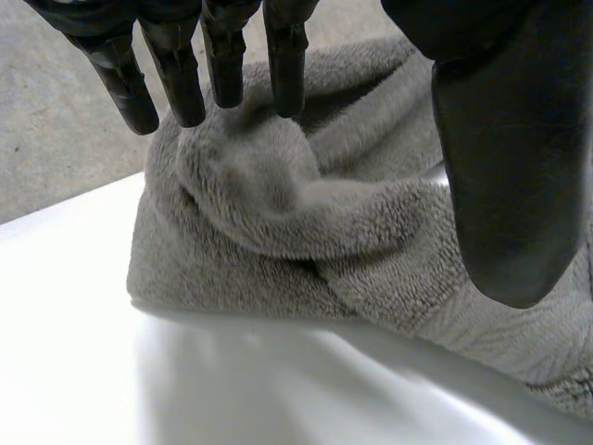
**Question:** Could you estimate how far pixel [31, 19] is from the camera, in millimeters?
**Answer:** 540 millimetres

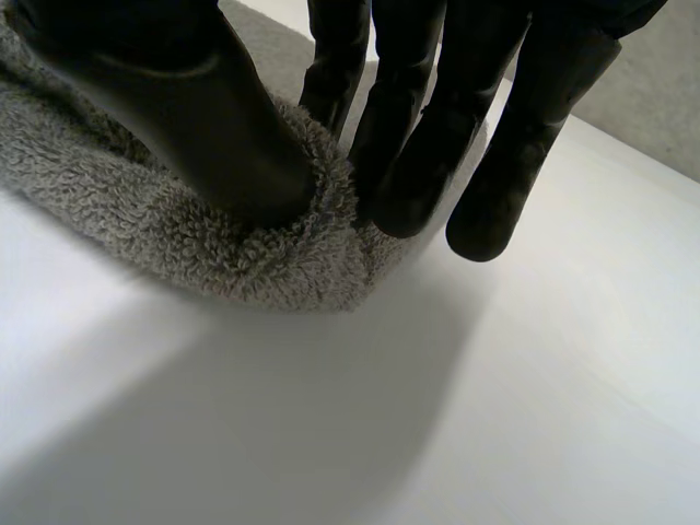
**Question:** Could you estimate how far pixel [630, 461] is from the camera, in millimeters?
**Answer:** 248 millimetres

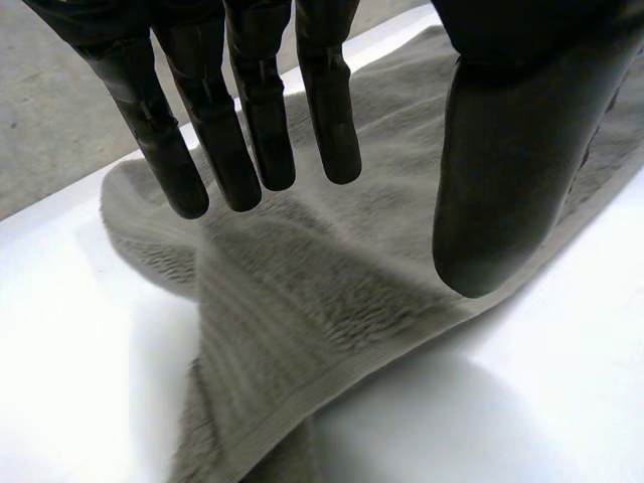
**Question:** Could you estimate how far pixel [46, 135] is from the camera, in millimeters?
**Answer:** 556 millimetres

